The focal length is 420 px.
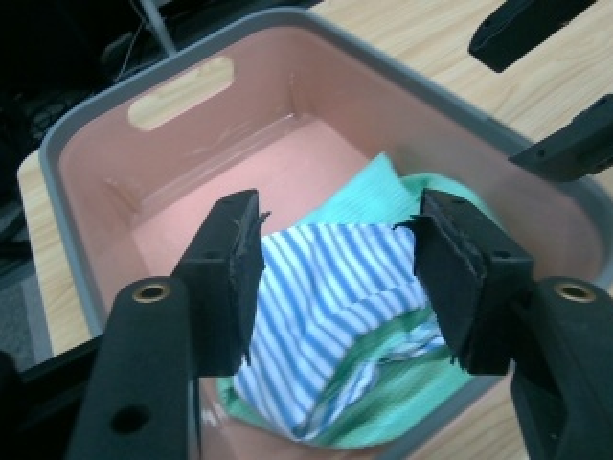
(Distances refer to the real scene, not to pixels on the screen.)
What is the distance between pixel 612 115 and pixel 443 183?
111mm

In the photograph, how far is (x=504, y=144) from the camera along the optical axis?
18.6cm

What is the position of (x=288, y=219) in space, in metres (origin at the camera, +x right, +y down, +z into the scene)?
(-0.013, -0.007, 0.290)

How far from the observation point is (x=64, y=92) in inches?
65.38

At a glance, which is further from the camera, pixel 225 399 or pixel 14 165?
pixel 14 165

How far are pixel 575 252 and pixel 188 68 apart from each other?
0.255 m

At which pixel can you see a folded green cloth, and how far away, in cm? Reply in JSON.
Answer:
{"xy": [384, 393], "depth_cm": 20.3}

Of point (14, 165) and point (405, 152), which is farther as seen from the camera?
point (14, 165)

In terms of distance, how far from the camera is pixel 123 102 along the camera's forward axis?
278mm

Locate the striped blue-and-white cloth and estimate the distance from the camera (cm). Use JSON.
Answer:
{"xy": [336, 288], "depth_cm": 22.4}

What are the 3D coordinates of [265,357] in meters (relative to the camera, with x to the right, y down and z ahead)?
(-0.020, 0.061, 0.200)

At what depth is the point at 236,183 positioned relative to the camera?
1.043 ft

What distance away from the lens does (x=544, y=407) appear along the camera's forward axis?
68 mm

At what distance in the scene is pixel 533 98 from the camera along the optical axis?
31.4cm

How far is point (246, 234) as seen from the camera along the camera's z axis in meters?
0.092

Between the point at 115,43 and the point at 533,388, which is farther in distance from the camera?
the point at 115,43

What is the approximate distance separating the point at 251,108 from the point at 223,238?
0.263 meters

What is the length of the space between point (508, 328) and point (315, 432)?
13.1 centimetres

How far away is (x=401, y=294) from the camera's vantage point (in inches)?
8.06
